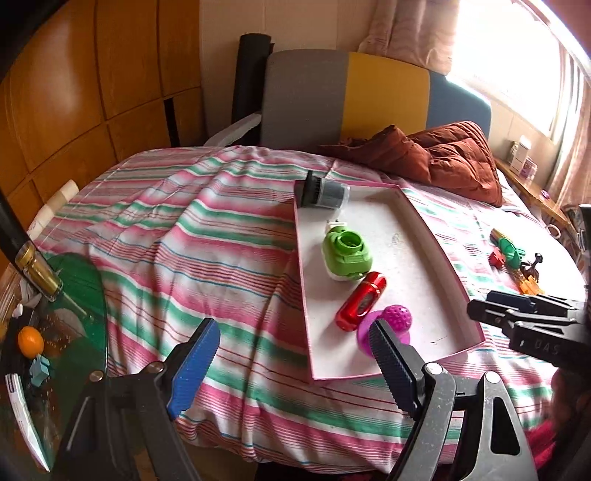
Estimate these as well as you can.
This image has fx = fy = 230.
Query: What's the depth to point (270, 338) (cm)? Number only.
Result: 20.2
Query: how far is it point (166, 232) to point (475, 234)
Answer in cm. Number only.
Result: 54.8
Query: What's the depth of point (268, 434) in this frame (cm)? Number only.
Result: 14.8
